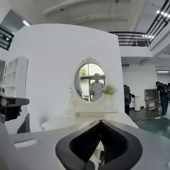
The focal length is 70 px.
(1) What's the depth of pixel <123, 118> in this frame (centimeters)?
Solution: 75.9 cm
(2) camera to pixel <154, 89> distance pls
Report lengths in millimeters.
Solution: 3046 mm
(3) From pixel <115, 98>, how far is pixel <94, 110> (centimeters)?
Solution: 37.4 cm
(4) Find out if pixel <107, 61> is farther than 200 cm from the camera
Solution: no
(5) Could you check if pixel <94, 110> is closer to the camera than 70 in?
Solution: yes
